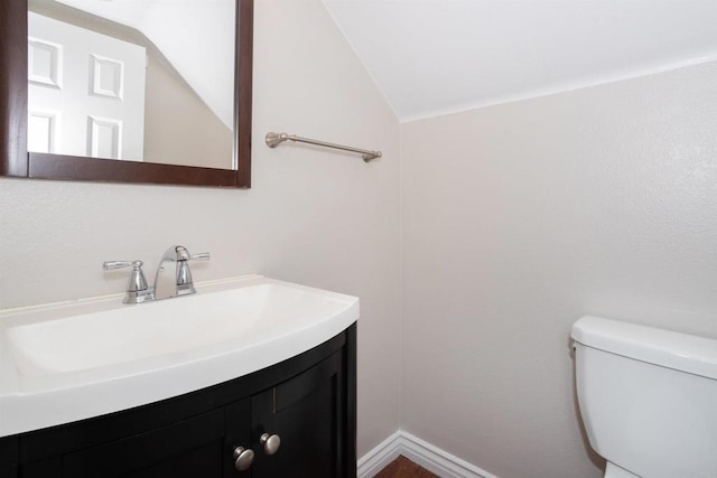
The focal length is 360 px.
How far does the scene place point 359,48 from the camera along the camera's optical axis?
1431mm

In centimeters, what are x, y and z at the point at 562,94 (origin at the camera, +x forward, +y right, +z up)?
(119, 68, 48)

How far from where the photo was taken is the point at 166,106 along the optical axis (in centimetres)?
95

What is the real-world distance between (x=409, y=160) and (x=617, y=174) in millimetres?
788

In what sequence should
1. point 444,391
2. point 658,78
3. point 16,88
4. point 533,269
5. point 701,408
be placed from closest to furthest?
1. point 16,88
2. point 701,408
3. point 658,78
4. point 533,269
5. point 444,391

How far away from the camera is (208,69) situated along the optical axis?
1.03 m

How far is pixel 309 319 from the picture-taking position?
71cm

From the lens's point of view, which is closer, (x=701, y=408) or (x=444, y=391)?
(x=701, y=408)

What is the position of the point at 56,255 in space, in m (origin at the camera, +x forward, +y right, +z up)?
(0.79, -0.67, -0.04)

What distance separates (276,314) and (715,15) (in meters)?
1.36

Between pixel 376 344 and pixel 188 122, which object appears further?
pixel 376 344

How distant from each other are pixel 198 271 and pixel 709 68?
1494mm

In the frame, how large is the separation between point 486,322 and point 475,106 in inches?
33.0

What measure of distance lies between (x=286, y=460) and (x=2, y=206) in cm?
76

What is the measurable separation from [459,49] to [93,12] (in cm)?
108

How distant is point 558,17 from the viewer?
1.06m

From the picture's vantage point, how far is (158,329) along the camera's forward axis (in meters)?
0.84

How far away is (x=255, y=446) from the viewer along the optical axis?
61cm

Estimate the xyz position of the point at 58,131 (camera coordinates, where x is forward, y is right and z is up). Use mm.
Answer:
(784, -655, 235)

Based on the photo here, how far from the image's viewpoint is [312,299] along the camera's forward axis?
908 mm

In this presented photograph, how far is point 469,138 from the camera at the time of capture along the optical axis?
141cm

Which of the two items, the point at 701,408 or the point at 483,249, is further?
the point at 483,249

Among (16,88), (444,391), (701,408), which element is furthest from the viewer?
(444,391)
